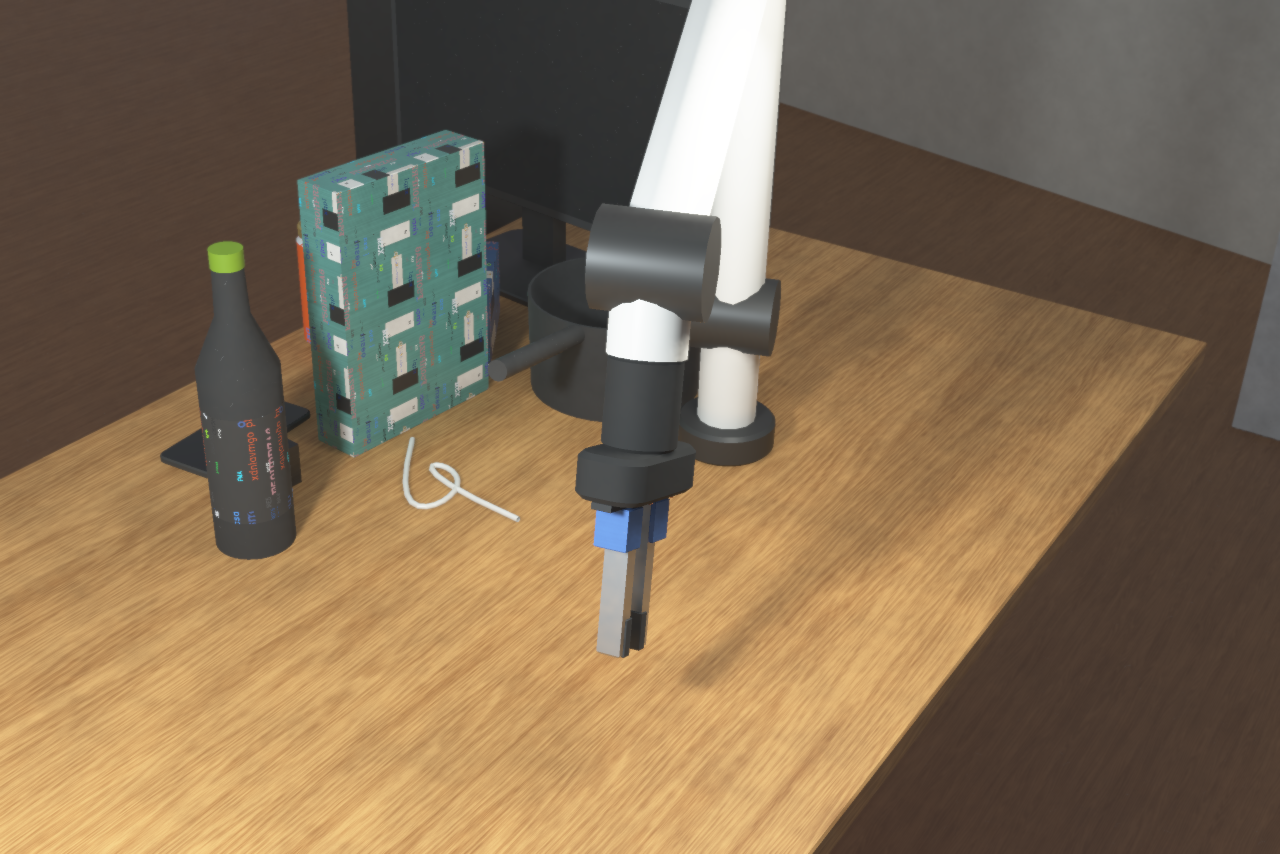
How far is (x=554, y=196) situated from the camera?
2003 mm

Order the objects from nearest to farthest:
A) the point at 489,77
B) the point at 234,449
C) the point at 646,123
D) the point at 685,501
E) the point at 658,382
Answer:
the point at 658,382, the point at 234,449, the point at 685,501, the point at 646,123, the point at 489,77

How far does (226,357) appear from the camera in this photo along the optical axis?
4.582ft

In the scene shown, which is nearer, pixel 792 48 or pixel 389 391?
pixel 389 391

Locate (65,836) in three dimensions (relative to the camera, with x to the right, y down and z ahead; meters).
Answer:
(-0.426, 0.303, 1.172)

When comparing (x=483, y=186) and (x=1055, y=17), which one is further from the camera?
(x=1055, y=17)

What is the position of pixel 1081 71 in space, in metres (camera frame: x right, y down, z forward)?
(1.251, -1.007, 4.481)

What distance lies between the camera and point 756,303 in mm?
1590

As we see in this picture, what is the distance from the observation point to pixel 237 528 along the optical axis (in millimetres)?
1474

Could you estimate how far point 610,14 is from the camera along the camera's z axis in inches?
72.14

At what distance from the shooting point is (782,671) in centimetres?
136.8

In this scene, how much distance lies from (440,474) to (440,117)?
65.5 cm

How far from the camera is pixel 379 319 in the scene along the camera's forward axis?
161.9cm

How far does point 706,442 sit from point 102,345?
2.38 meters

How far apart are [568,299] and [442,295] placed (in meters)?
0.21

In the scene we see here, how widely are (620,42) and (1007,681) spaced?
1.36 metres

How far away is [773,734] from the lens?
4.251 feet
